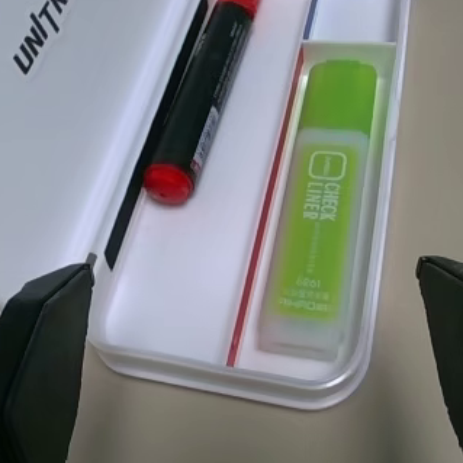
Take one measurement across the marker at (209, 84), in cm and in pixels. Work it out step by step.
True span ≈ 1.8 cm
Edges: (184, 74), (229, 92)
Span in the image = √((229 - 184)² + (92 - 74)²) = 48 px
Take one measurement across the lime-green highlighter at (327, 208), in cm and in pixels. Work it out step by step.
True span ≈ 2.4 cm
Edges: (283, 201), (358, 213)
Span in the image = √((358 - 283)² + (213 - 201)²) = 76 px
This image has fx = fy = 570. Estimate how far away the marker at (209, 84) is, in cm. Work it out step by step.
Depth = focal length × true span / span in the image = 570 × 1.8 / 48 = 21.4 cm
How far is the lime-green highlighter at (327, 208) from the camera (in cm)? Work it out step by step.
Depth = focal length × true span / span in the image = 570 × 2.4 / 76 = 18.0 cm
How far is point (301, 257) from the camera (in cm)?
17.4
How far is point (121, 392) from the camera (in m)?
0.172
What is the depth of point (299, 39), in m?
0.230
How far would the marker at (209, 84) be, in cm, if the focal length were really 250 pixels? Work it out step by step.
Depth = focal length × true span / span in the image = 250 × 1.8 / 48 = 9.4 cm
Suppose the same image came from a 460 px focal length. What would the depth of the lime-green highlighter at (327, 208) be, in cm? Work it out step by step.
Depth = focal length × true span / span in the image = 460 × 2.4 / 76 = 14.5 cm
